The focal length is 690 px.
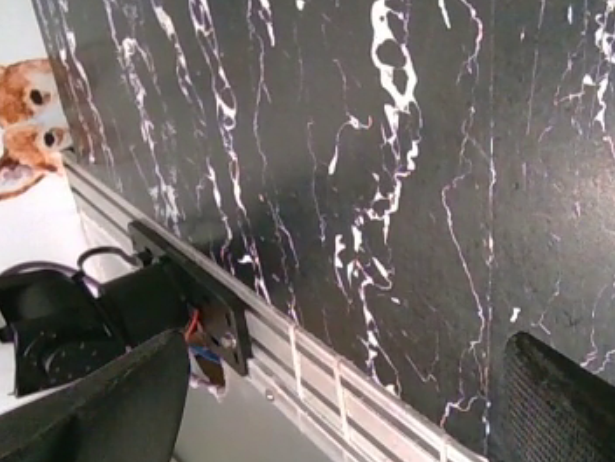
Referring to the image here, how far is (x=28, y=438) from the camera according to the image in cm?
8.6

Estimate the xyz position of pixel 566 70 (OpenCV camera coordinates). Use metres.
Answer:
(0.078, -0.048, 0.203)

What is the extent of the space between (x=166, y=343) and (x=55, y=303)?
39.7 cm

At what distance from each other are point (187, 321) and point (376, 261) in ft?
0.89

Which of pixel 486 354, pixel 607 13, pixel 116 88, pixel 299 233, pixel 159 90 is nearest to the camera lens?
pixel 607 13

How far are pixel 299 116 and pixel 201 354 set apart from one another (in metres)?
0.31

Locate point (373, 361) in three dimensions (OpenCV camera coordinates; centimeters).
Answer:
(3.6, 7.0, 36.6)

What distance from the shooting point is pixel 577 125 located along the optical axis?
0.21 metres

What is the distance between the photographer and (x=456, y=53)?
0.24m

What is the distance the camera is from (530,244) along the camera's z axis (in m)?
0.24

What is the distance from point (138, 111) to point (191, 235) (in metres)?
0.10

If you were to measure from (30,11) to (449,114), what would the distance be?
2.071ft

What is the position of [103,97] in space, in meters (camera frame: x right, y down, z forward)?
(-0.172, -0.113, 0.601)

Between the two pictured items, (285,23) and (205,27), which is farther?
(205,27)

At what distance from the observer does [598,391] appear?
10.1 cm

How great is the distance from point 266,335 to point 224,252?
2.58 inches

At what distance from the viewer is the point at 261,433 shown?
56.5cm

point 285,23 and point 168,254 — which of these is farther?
point 168,254

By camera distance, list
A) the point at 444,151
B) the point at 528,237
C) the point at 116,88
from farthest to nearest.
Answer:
1. the point at 116,88
2. the point at 444,151
3. the point at 528,237

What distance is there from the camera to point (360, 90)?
293 mm

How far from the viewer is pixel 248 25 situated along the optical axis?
35.2cm

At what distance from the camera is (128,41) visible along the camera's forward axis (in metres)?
0.50

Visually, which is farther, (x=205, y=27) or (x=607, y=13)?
(x=205, y=27)
